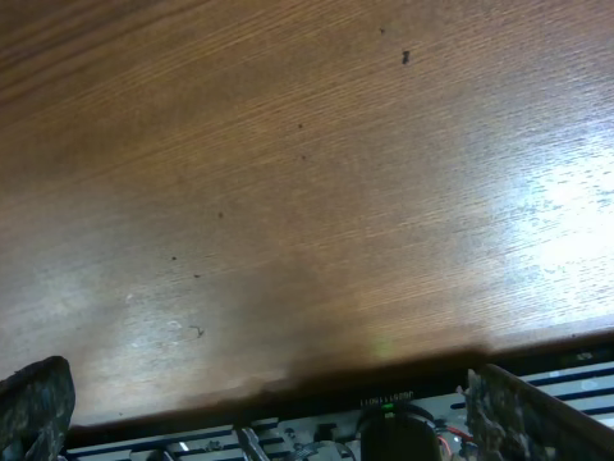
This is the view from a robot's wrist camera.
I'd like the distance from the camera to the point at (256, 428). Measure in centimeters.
38.0 cm.
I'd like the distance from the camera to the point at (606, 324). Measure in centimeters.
32.2 cm.
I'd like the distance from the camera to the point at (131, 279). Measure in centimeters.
34.2 cm.
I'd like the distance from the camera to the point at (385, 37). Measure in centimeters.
24.6 cm.
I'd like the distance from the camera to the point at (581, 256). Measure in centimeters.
29.9 cm.
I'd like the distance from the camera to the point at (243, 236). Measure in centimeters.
31.3 cm.
